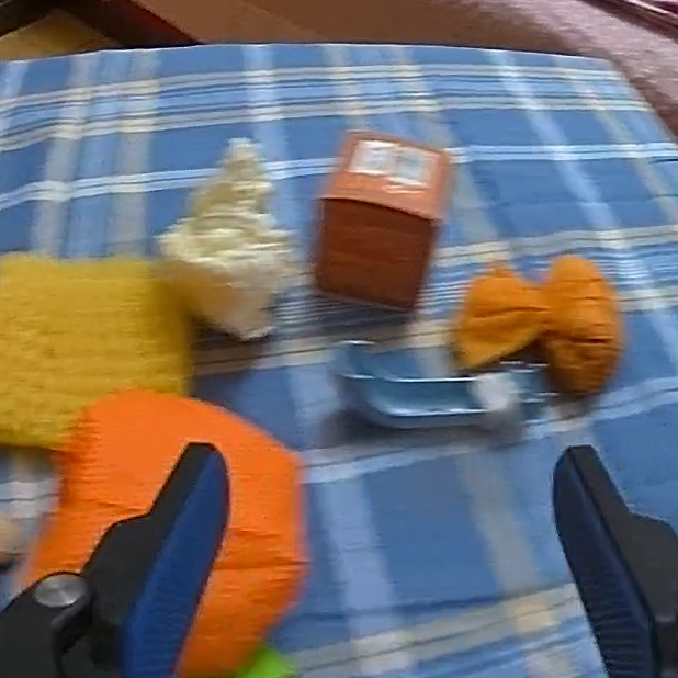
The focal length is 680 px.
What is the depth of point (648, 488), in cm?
22.4
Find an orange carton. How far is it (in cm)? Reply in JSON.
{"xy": [385, 199], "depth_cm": 23.1}
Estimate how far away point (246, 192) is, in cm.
23.4
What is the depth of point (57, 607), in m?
0.068
